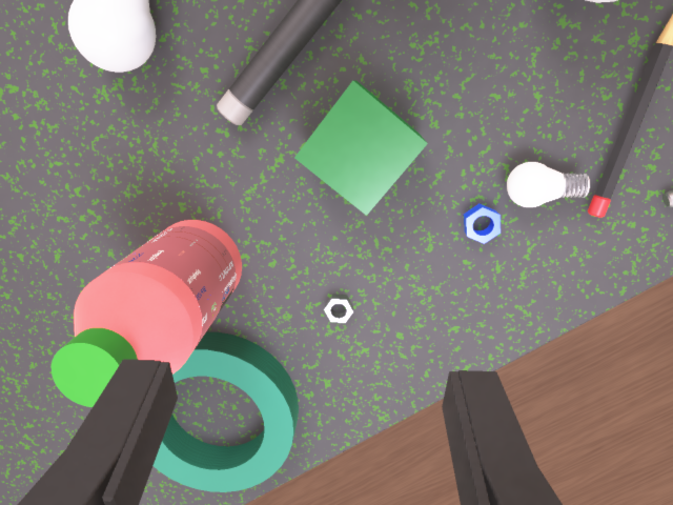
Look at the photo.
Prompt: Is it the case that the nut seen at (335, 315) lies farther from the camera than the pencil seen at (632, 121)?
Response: Yes.

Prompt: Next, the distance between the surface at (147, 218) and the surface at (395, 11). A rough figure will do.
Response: In the real scene, the surface at (147, 218) and the surface at (395, 11) are separated by 19 cm, point to point.

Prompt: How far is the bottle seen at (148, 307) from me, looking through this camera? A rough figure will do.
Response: Along the camera's viewing axis, the bottle seen at (148, 307) is 22 cm out.

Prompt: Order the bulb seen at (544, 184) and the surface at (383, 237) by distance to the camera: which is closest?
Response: In the depth comparison of the bulb seen at (544, 184) and the surface at (383, 237), the closer one is the bulb seen at (544, 184).

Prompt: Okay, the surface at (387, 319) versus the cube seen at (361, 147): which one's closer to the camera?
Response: Between the surface at (387, 319) and the cube seen at (361, 147), the one closer to the camera is the cube seen at (361, 147).

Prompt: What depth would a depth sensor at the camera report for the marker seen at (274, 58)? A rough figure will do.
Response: Measured from the camera, the marker seen at (274, 58) is 27 cm away.

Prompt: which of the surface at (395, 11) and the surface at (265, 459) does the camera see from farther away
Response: From the camera's viewpoint, the farther of the surface at (395, 11) and the surface at (265, 459) is the surface at (265, 459).

